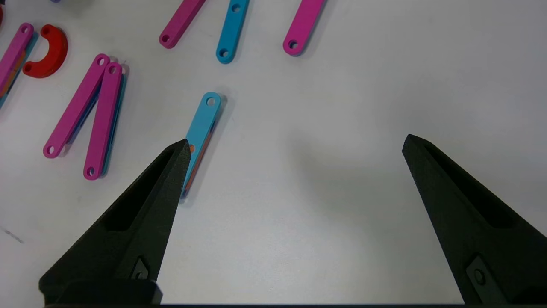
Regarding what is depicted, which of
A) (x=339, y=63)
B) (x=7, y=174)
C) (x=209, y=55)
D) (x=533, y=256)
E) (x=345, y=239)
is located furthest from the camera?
(x=7, y=174)

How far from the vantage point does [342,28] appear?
10.54 inches

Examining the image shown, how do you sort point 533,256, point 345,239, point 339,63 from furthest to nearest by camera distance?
point 339,63, point 345,239, point 533,256

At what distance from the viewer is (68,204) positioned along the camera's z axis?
300 millimetres

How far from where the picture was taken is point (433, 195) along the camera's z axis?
0.101 metres

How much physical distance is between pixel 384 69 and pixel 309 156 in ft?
0.342

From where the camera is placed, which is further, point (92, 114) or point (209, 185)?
point (92, 114)

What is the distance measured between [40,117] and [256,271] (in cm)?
31.1

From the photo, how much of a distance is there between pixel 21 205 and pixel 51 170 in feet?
0.171

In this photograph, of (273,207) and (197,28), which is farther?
(197,28)

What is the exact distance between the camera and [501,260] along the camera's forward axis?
68 mm

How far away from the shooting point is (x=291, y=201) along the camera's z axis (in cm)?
25.1

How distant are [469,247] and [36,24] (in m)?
0.493

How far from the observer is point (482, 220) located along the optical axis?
0.077 m

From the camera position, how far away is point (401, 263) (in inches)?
8.84

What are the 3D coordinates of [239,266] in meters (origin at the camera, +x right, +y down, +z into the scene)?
(-0.032, 0.099, 0.251)

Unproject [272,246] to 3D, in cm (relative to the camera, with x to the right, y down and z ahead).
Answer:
(-0.3, 7.9, 24.8)

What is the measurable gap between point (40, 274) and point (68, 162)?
122mm

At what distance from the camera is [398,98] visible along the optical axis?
0.247 meters

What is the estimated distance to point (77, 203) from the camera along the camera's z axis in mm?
298

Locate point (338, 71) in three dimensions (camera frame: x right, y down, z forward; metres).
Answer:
(0.059, -0.081, 0.262)

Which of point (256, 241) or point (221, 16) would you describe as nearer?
point (256, 241)

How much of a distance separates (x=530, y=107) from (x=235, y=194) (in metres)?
0.259
